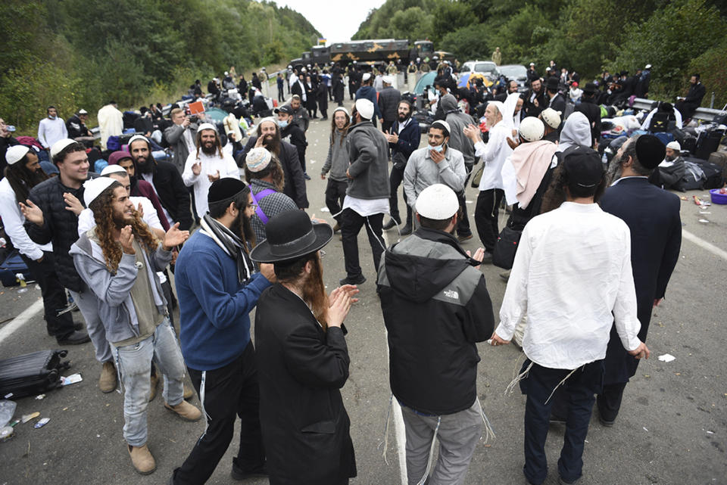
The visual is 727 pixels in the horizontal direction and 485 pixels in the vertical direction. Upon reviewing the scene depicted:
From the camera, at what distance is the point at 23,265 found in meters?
6.39

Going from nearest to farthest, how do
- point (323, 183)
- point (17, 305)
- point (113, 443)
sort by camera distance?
point (113, 443) < point (17, 305) < point (323, 183)

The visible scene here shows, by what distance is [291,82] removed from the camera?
19906 mm

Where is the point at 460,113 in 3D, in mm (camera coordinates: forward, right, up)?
(6742, 1513, 2002)

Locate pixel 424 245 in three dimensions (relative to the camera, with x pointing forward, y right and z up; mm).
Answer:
(2207, 310, -15)

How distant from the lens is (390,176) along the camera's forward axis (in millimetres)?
7574

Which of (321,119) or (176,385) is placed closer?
(176,385)

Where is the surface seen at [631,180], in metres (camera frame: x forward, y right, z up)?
(3.00, 1.86, 0.43)

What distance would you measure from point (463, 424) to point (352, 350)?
2189 millimetres

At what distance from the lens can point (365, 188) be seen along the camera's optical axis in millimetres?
5145

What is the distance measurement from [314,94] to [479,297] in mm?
18019

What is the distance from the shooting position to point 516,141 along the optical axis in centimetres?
509

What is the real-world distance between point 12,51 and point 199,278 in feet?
76.2

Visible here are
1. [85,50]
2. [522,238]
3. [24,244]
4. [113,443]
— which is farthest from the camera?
[85,50]

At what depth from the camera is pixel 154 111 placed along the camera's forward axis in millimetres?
13750

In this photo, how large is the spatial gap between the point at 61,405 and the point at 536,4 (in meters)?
49.8

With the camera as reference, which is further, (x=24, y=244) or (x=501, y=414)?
(x=24, y=244)

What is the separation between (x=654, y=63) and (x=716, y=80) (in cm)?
461

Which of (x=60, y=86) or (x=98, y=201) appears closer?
(x=98, y=201)

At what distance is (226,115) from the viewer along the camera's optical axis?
44.4 ft

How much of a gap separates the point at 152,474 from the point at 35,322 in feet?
11.2

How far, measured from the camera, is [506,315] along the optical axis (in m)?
2.68

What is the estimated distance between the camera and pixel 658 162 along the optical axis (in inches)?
114
